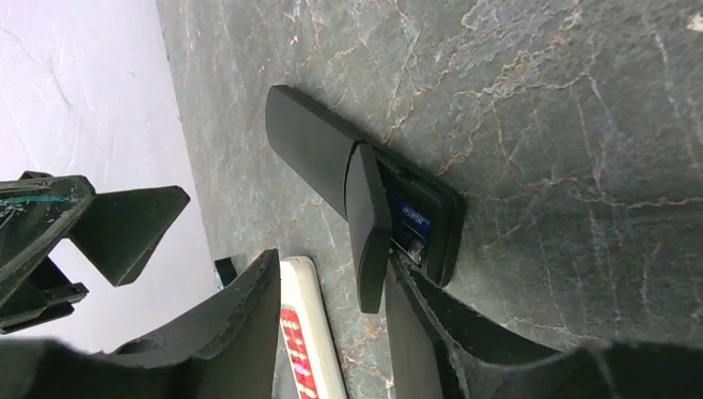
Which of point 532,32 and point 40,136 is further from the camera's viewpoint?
point 40,136

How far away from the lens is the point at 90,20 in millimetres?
671

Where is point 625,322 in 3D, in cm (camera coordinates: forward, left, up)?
(10.7, -6.3, -2.8)

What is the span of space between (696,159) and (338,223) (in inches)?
6.58

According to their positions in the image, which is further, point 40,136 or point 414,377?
point 40,136

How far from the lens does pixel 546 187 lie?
0.119m

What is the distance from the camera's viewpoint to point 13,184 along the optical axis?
0.648 feet

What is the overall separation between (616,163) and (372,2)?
4.26 inches

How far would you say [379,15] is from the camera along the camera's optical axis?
0.555 ft

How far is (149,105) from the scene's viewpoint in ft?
2.300

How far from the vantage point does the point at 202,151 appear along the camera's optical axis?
544mm

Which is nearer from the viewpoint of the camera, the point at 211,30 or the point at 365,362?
the point at 365,362

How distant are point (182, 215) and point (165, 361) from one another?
2.289ft

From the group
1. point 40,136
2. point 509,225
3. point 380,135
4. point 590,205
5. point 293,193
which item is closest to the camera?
point 590,205

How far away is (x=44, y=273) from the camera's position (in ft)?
0.896

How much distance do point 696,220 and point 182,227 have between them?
2.333 ft

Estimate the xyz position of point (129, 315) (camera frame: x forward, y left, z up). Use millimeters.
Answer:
(680, 334, -174)

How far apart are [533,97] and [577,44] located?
17 mm

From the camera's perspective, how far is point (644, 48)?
0.092 m

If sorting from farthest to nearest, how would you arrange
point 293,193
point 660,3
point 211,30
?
point 211,30 → point 293,193 → point 660,3

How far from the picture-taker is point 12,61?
0.627 m

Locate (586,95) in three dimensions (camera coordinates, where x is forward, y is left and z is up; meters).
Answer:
(0.105, -0.053, 0.023)
